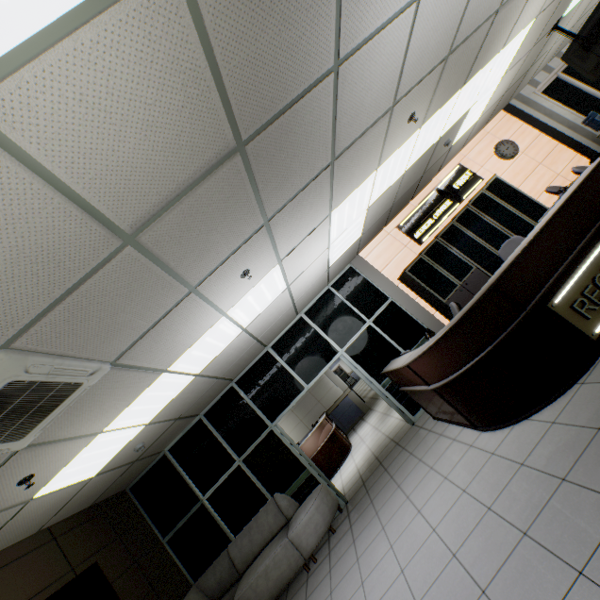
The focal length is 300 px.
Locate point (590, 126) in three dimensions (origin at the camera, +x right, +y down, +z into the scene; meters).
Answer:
(7.26, -4.33, 7.54)

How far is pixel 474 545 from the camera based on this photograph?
2.49 m

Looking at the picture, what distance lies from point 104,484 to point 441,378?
18.1ft

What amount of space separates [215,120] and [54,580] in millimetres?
5889

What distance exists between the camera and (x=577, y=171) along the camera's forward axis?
5.06m

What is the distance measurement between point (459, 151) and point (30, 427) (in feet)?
31.4

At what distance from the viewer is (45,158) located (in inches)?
53.2

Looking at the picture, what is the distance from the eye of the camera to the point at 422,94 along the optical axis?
3.79 m

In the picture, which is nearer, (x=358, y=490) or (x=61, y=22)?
(x=61, y=22)

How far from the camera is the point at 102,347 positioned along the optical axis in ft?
8.32

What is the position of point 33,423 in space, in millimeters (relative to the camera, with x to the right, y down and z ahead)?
(-2162, 999, 2453)

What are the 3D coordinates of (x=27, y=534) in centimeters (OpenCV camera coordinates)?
(-365, 314, 404)

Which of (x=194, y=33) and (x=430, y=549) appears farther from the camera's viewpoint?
(x=430, y=549)

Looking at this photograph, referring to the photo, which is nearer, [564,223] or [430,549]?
[430,549]

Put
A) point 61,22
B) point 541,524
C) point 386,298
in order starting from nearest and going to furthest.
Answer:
1. point 61,22
2. point 541,524
3. point 386,298

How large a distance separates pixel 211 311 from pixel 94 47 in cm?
264

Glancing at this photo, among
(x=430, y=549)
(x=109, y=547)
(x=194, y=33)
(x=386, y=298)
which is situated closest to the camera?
(x=194, y=33)

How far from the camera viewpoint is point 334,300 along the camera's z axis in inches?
275

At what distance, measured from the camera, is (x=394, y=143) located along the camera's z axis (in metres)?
4.22

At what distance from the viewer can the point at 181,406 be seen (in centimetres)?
516

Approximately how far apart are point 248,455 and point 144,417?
8.80ft

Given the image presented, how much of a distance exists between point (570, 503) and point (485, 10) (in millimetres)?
4980

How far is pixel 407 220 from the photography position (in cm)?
736
